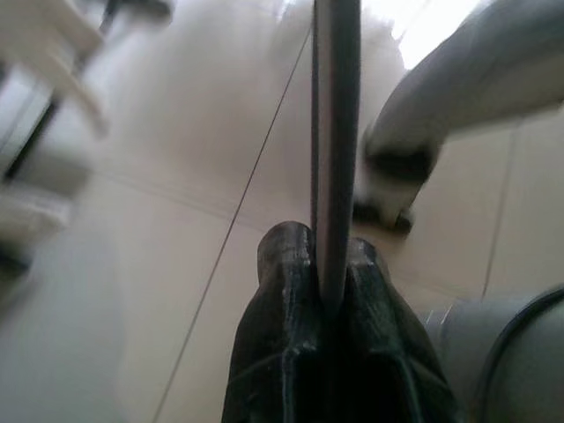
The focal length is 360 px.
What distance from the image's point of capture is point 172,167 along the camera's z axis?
88.2cm

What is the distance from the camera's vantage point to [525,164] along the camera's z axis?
0.867m

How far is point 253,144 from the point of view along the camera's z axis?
0.888m

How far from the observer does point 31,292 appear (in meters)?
0.857

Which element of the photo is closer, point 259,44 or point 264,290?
point 264,290

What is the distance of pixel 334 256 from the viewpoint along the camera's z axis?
6.2cm

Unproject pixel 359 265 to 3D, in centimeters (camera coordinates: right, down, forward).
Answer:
(1.5, 1.1, 7.1)

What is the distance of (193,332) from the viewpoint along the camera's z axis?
795mm

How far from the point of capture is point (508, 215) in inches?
32.98

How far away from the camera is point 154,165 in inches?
34.80

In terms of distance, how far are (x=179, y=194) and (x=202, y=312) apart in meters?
0.284

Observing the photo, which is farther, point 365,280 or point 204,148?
point 204,148

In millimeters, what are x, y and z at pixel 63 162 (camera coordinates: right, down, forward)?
(-546, -121, 887)

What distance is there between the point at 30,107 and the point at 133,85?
265 millimetres

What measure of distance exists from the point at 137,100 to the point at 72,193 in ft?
0.929

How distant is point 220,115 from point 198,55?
0.181m

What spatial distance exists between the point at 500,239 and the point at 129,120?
3.082 feet

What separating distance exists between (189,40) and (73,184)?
47.3 centimetres

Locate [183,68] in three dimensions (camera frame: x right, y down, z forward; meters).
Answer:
(-0.260, -0.370, 0.927)

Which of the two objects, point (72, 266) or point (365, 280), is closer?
point (365, 280)

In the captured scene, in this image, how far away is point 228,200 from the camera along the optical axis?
0.862m
